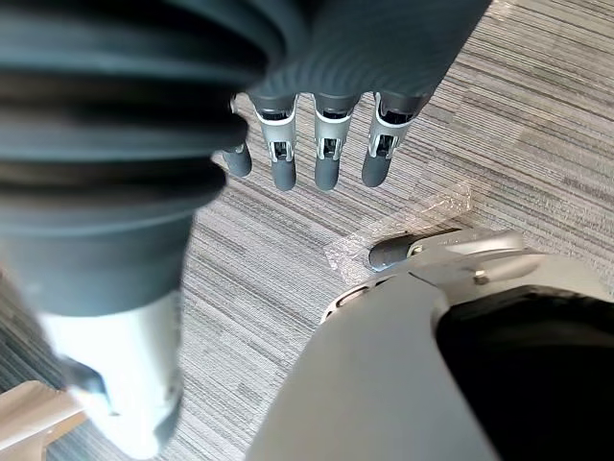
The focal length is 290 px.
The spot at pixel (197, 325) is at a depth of 27.7 inches.
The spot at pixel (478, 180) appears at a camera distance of 20.0 inches.
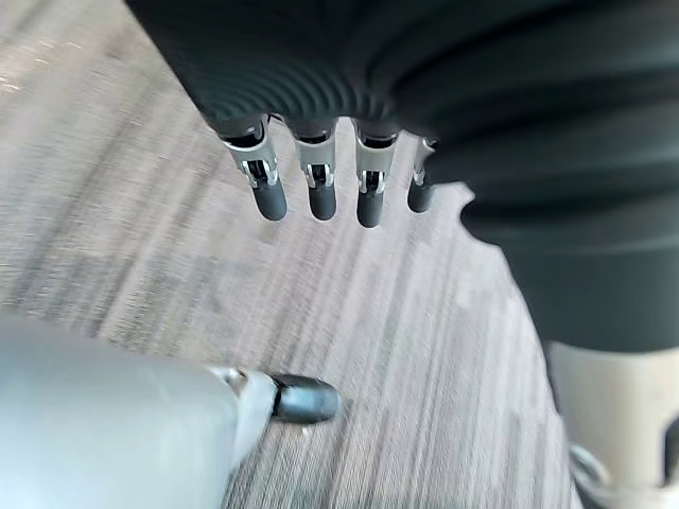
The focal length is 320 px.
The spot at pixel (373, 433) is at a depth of 21.2 inches.
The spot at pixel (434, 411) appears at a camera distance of 22.8 inches.
